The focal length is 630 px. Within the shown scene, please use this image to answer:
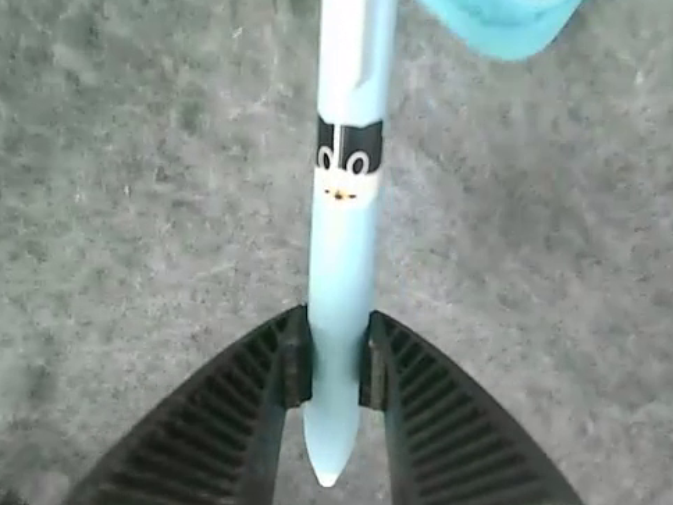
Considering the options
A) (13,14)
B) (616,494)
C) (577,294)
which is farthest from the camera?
(616,494)

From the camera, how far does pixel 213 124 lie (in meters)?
0.194

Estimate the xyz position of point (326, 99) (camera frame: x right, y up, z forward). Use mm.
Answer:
(-2, 27, 111)

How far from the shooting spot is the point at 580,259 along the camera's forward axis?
20.7 cm

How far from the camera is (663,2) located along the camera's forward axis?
0.179 metres

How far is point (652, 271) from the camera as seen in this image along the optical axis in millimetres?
208

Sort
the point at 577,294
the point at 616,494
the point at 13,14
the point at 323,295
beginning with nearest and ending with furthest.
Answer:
the point at 323,295 < the point at 13,14 < the point at 577,294 < the point at 616,494

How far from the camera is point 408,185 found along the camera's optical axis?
0.654ft

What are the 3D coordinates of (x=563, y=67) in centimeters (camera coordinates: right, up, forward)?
(7.0, 5.7, 18.6)

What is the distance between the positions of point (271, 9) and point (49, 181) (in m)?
0.088

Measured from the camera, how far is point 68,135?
197 mm

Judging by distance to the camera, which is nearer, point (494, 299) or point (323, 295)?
point (323, 295)

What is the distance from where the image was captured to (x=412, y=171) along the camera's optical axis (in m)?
0.198

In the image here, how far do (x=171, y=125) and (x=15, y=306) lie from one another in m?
0.082

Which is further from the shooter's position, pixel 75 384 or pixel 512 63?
pixel 75 384

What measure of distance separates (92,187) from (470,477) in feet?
0.517

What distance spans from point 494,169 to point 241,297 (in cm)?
9.4

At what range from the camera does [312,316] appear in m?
0.129

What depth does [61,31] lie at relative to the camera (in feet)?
0.613

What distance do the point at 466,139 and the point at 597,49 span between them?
0.156 feet

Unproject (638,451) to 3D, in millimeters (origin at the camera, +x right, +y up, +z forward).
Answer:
(113, -74, 230)

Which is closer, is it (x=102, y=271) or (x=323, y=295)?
(x=323, y=295)

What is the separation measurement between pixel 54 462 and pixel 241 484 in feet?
0.592
